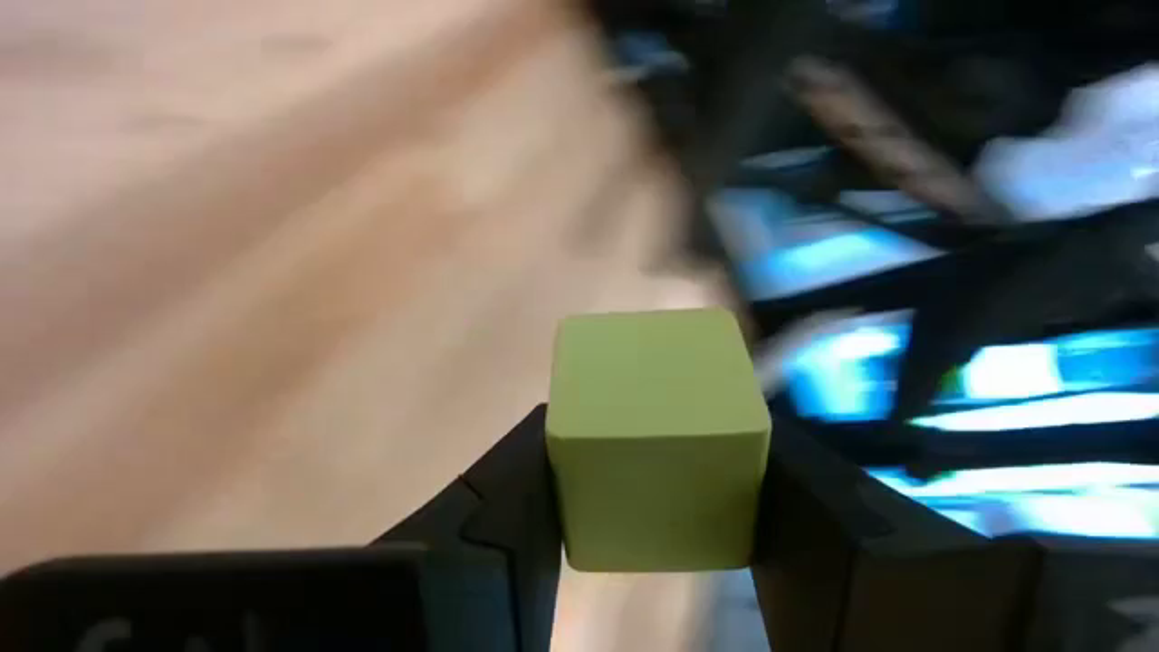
1. Width of the green block at [658, 413] please.
about 3.0 cm
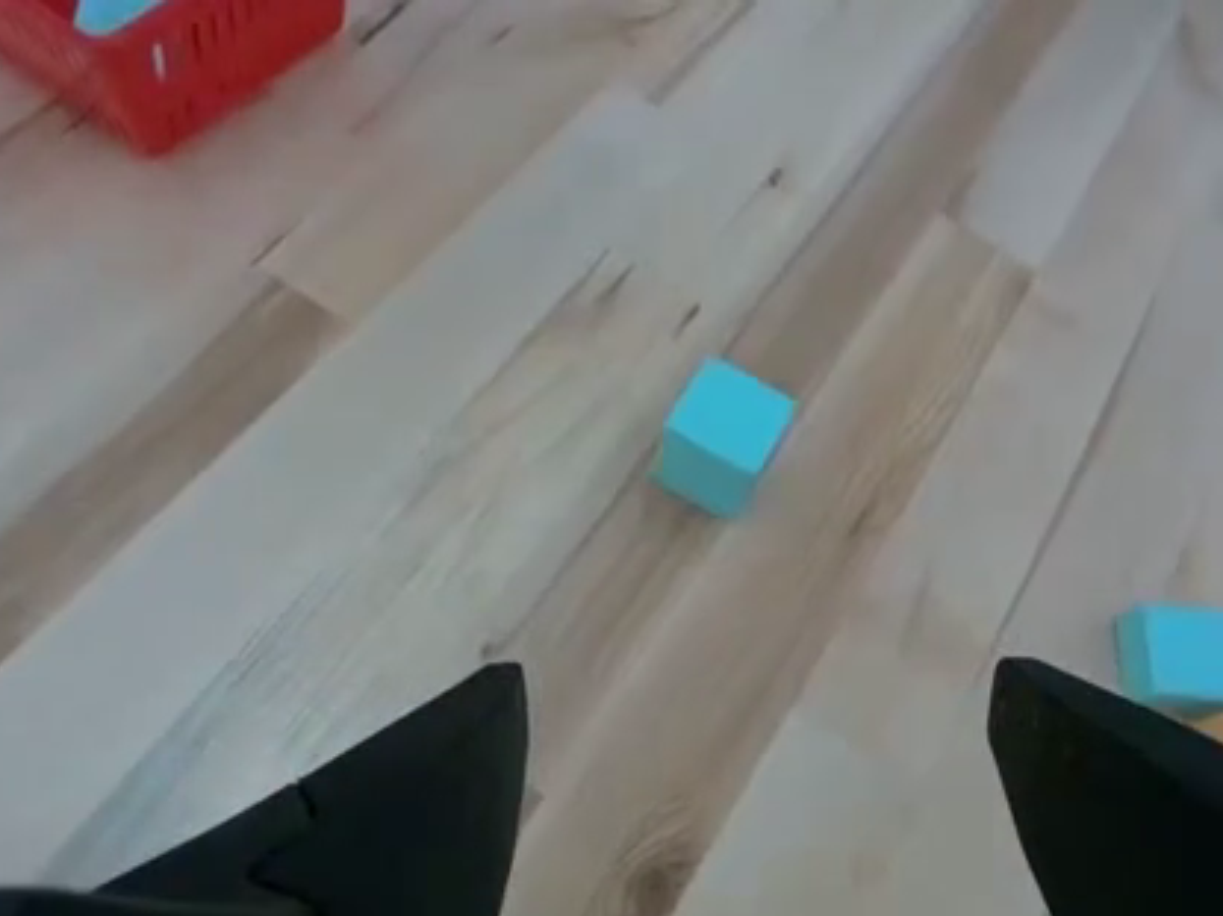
2. Width of the light blue cube at [732, 413] please.
about 3.0 cm
